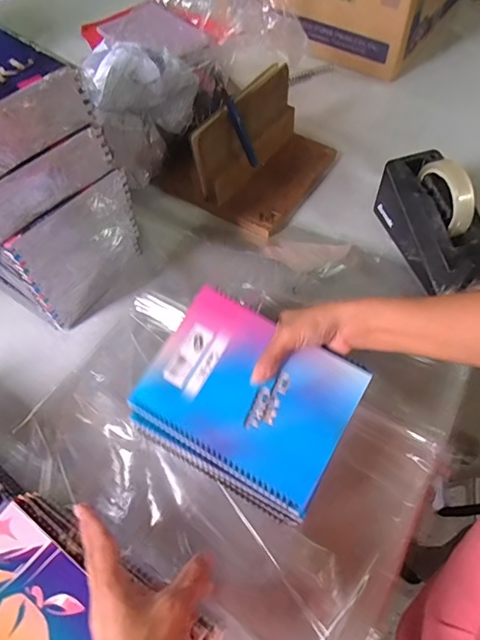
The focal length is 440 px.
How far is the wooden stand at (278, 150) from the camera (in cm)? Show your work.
Edge pixels: (152, 182), (288, 70)
Physical size ≈ 26.5 cm
Size in pixels = √((288 − 152)² + (182 − 70)²) = 176 px
Distance = focal length × physical size / size in pixels = 440 × 26.5 / 176 = 66.2 cm
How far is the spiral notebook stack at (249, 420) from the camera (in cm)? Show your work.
Edge pixels: (156, 355), (334, 452)
Physical size ≈ 20.9 cm
Size in pixels = √((334 − 156)² + (452 − 355)²) = 203 px
Distance = focal length × physical size / size in pixels = 440 × 20.9 / 203 = 45.3 cm
